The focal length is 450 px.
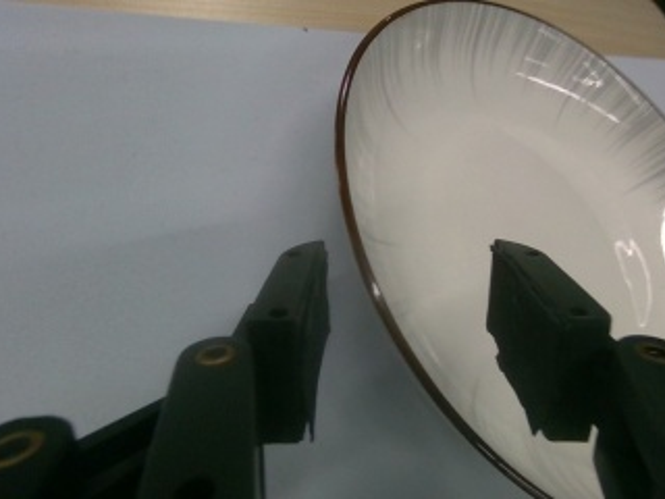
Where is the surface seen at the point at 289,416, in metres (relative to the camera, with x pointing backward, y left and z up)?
(-0.069, 0.006, -0.026)

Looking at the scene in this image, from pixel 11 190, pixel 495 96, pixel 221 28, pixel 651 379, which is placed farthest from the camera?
pixel 495 96

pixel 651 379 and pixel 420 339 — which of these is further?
pixel 420 339

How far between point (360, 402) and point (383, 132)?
8.2 cm

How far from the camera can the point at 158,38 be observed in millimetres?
142

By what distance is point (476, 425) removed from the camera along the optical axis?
0.126 meters

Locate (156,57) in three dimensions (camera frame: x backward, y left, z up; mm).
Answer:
(-139, 52, 58)

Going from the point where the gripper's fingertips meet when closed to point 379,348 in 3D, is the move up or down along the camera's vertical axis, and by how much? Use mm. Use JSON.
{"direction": "down", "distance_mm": 21}

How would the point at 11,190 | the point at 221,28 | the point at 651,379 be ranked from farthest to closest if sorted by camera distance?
1. the point at 221,28
2. the point at 11,190
3. the point at 651,379

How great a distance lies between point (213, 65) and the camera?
14.6 centimetres

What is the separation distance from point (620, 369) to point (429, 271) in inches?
3.15

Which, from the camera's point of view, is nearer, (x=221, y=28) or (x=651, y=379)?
(x=651, y=379)

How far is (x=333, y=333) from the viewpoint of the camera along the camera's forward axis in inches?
4.94

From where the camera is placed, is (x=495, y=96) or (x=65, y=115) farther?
(x=495, y=96)

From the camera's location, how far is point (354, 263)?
0.136 metres

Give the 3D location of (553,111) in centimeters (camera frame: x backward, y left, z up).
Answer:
(-18.5, -9.5, 5.9)

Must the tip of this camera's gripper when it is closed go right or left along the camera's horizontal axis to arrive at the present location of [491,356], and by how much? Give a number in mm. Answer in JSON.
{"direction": "right", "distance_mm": 32}

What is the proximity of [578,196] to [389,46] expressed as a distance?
10.8cm

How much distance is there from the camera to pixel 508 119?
7.12 inches

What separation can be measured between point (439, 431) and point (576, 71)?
0.158m

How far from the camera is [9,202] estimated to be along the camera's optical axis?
0.359ft

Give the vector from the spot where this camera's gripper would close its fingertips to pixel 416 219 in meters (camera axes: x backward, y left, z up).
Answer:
(-0.031, -0.009, 0.017)

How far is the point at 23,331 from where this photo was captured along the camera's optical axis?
0.100 m

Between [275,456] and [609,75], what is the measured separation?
20.0 centimetres

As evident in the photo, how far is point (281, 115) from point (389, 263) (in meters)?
0.060

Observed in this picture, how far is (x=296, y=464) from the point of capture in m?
0.109

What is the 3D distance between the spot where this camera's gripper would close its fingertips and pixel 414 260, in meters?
0.027
